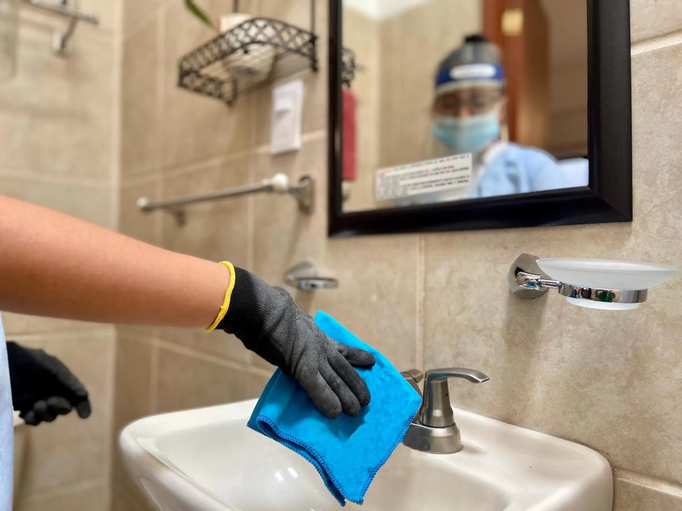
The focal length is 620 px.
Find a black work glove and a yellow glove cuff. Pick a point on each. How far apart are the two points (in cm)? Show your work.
Black work glove: at (297, 345), depth ≈ 66.9 cm
Yellow glove cuff: at (226, 297), depth ≈ 64.2 cm
Offset across the image ≈ 8.9 cm
Depth offset = 66.9 - 64.2 = 2.7 cm
Straight-line distance = √(offset across the image² + depth offset²) = √(8.9² + 2.7²) = 9.3 cm
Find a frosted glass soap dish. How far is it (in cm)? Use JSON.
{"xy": [587, 281], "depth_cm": 61.2}
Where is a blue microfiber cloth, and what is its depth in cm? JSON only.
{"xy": [342, 434], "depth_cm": 68.2}
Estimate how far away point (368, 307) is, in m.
0.975
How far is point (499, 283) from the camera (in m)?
0.796
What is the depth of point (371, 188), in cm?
101.6
